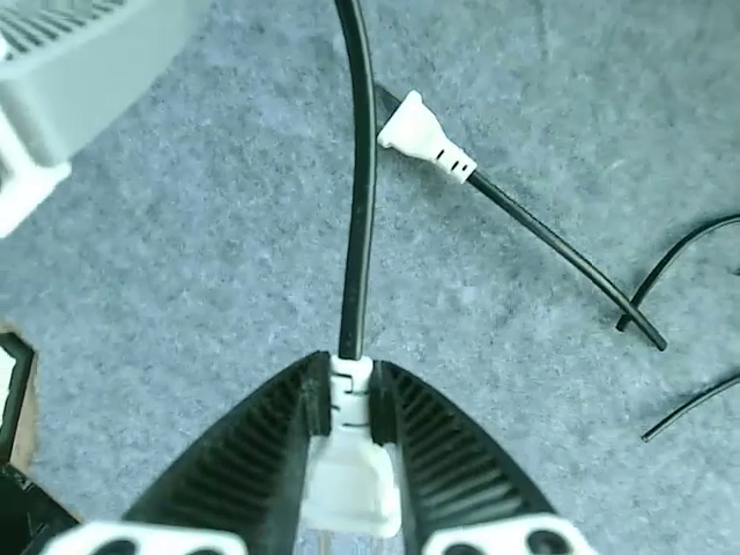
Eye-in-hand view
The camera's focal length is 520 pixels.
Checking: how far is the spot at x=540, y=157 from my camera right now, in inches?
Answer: Roughly 8.8 inches
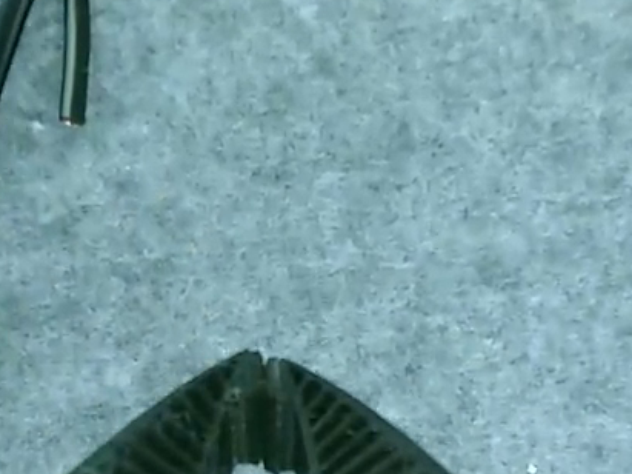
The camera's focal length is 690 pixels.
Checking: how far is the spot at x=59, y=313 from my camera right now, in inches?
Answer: Roughly 6.5 inches
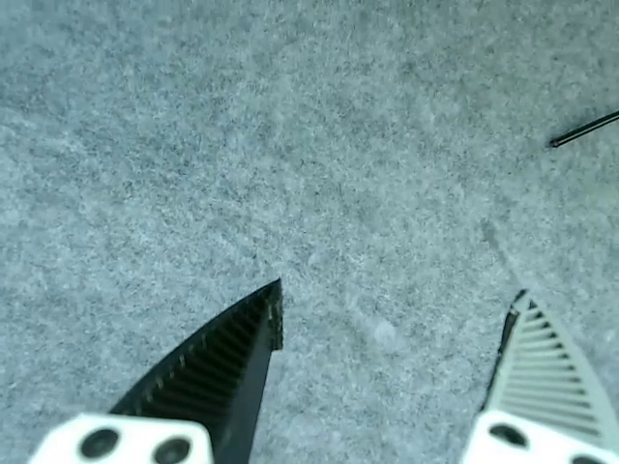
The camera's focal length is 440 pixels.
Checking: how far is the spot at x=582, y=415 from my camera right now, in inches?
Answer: Roughly 3.1 inches
